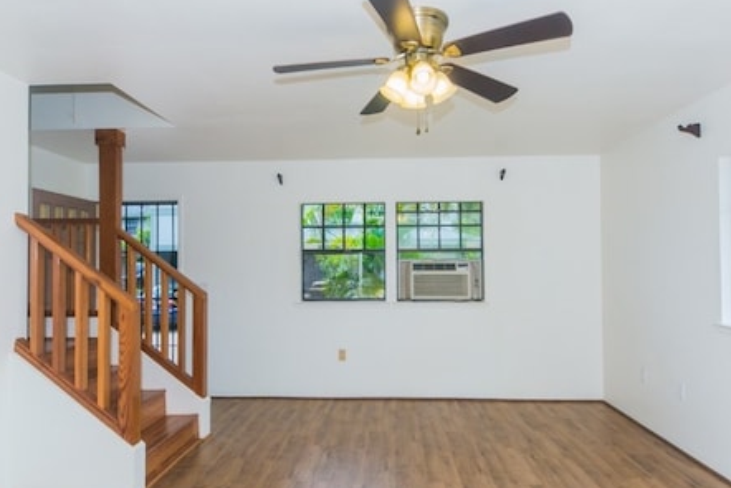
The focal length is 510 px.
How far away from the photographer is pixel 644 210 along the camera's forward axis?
423cm

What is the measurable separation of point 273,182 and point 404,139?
157cm

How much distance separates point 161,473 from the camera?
10.6 feet

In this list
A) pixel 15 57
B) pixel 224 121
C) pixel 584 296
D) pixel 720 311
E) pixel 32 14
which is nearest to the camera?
pixel 32 14

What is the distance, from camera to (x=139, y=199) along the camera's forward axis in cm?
540

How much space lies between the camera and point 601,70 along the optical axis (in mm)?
2895

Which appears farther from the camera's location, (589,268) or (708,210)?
(589,268)

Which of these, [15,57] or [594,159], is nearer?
[15,57]

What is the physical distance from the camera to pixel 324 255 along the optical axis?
17.3 ft

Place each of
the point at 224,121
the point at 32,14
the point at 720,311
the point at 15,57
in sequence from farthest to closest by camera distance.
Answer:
1. the point at 224,121
2. the point at 720,311
3. the point at 15,57
4. the point at 32,14

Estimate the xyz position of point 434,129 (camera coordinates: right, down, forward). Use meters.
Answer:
(0.55, -0.91, 4.12)

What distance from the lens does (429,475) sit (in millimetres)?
3225

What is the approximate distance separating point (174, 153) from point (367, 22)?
3225mm

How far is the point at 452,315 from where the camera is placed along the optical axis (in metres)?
5.14

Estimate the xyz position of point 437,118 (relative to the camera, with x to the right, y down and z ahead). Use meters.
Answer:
(0.53, -0.92, 3.82)

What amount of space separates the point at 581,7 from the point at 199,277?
14.1 ft

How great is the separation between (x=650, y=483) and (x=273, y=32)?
333 cm

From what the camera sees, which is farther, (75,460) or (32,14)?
(75,460)

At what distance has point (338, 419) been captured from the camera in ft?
14.7

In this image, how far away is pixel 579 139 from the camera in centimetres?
450

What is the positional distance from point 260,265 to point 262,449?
2.04m

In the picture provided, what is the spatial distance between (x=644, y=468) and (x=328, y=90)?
3.16 m

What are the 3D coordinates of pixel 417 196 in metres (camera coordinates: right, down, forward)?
(0.53, -0.48, 5.24)
